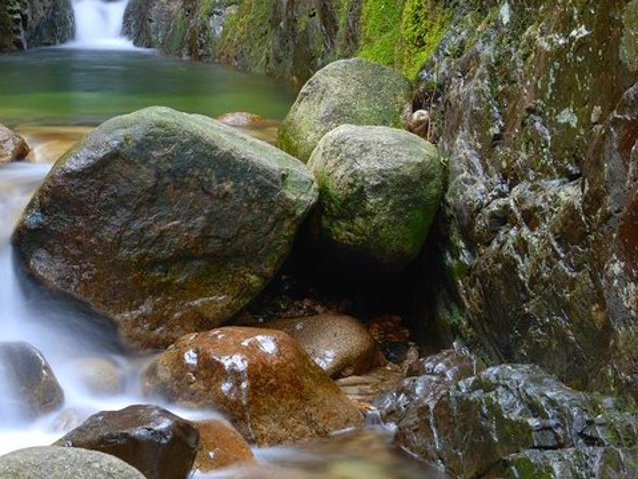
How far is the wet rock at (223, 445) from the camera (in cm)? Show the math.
Edges: (195, 459), (254, 459)
True size ≈ 29.0 cm
Apparent size = 254 - 195 = 59 px
Focal length ≈ 920 px
Depth = focal length × true size / apparent size = 920 × 29.0 / 59 = 452.2 cm
